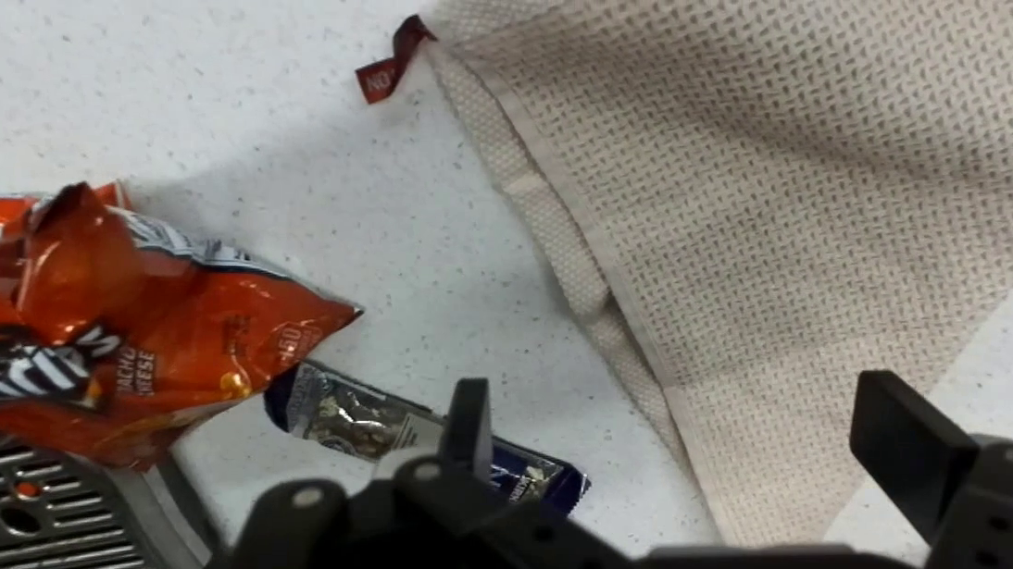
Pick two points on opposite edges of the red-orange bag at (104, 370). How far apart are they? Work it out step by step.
Actual span ≈ 9.4 cm
Endpoints: (70, 452), (167, 226)
Span in pixels = sqrt((167 - 70)^2 + (452 - 226)^2) = 246 px
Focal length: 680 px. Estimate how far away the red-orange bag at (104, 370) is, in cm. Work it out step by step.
Distance = focal length * actual span / span in pixels = 680 * 9.4 / 246 = 26.0 cm
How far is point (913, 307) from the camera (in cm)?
27.9
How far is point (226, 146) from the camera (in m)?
0.265
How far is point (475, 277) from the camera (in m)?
0.289
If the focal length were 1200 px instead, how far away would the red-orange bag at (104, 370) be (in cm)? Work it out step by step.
Distance = focal length * actual span / span in pixels = 1200 * 9.4 / 246 = 45.9 cm
